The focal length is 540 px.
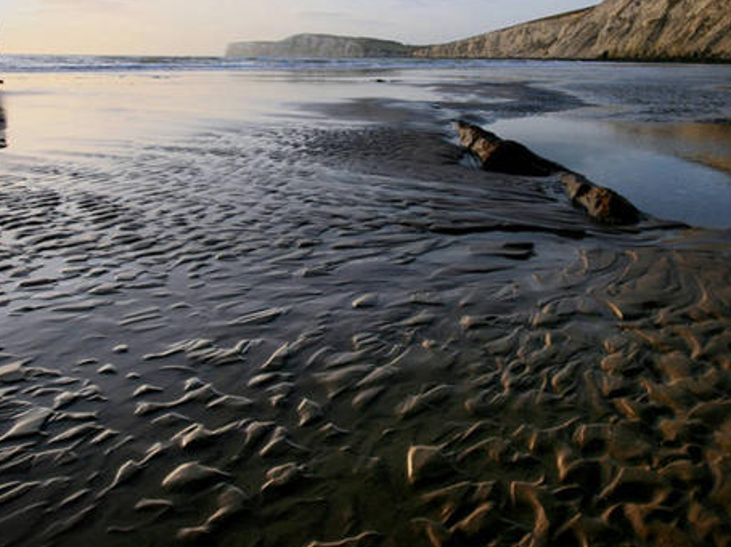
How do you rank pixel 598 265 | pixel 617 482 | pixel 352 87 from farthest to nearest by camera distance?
pixel 352 87
pixel 598 265
pixel 617 482

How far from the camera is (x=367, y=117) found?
17.7 m

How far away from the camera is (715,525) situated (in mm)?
2612

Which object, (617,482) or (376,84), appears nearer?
(617,482)

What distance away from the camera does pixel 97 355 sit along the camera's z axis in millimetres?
4398

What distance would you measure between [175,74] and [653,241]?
45040mm

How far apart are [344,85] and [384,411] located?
31731 millimetres

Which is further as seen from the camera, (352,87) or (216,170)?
(352,87)

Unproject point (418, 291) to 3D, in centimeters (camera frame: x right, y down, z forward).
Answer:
(55, 16, 535)

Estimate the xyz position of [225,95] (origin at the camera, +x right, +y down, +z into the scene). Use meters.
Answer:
(-6.55, -8.61, 26.17)

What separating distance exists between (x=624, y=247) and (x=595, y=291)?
151 centimetres

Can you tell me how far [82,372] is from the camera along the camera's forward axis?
13.7 ft

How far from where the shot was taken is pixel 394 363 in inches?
164

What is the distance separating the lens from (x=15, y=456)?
3413mm

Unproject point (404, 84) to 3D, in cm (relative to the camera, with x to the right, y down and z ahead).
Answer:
(268, -1268, 3515)

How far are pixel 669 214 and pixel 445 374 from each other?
5658 mm

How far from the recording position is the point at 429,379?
13.0 feet

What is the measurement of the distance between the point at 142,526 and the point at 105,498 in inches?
12.4

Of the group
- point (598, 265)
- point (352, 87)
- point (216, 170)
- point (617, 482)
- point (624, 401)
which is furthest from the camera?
point (352, 87)

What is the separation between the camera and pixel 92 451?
3430 millimetres

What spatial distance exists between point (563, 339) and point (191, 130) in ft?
44.0

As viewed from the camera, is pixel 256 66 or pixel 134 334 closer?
pixel 134 334

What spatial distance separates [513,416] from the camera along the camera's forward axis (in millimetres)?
3523
